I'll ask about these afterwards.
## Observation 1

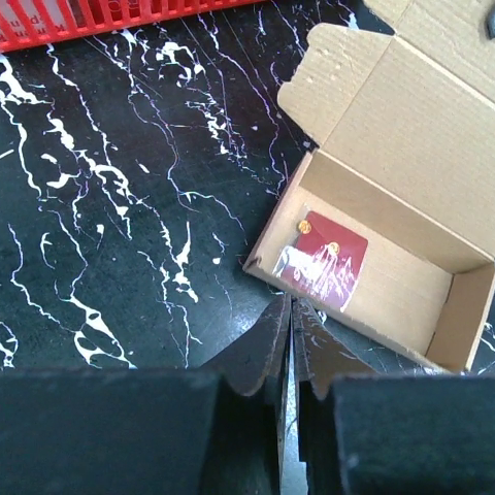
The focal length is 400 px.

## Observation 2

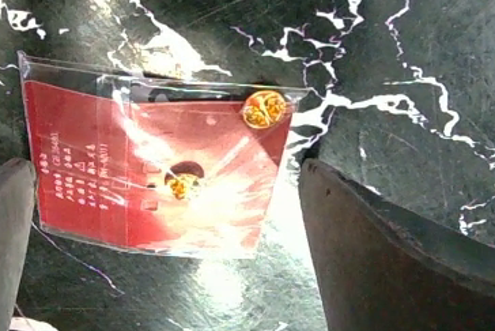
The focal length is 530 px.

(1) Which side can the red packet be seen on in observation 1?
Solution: right
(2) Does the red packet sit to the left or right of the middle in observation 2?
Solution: left
